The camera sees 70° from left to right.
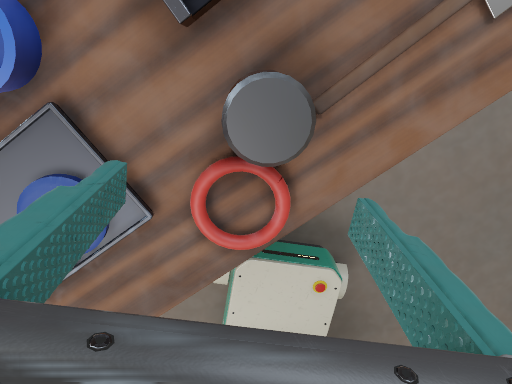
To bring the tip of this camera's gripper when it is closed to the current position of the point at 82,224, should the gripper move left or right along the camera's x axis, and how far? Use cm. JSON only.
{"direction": "left", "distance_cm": 6.1}

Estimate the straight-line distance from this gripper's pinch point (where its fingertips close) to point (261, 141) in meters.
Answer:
0.152

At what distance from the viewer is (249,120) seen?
0.343 m

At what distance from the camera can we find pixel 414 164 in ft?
4.246

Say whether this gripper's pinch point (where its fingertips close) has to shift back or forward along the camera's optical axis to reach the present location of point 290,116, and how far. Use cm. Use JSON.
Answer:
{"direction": "forward", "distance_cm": 13.5}

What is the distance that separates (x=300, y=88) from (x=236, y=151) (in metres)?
0.083

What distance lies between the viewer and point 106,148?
41.3 cm

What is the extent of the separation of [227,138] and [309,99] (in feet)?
0.278

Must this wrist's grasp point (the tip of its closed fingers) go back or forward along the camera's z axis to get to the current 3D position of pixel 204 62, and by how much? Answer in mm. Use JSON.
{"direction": "forward", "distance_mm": 177}

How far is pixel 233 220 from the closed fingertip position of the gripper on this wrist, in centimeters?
24.4

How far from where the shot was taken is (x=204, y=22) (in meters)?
0.372

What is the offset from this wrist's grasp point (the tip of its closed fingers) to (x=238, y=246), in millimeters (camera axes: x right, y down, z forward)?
(-13, 61, 234)

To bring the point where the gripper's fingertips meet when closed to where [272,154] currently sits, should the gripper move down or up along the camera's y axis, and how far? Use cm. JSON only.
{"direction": "up", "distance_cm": 4.1}

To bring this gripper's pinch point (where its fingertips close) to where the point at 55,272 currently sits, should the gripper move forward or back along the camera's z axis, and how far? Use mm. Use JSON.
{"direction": "back", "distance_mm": 82}

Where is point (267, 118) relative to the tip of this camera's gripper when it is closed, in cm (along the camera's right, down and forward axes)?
(1.8, -7.3, 13.5)

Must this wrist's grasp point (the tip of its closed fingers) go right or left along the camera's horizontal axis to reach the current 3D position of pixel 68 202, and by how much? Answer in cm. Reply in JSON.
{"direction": "left", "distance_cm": 6.4}

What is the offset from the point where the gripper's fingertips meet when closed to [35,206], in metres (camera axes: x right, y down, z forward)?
(-0.072, 0.001, -0.075)

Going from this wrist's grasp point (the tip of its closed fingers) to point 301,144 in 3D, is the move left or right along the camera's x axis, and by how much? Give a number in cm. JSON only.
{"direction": "right", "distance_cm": 5.1}

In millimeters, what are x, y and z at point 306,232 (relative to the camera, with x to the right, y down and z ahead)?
(188, 151, 1374)

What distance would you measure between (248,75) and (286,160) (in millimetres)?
88
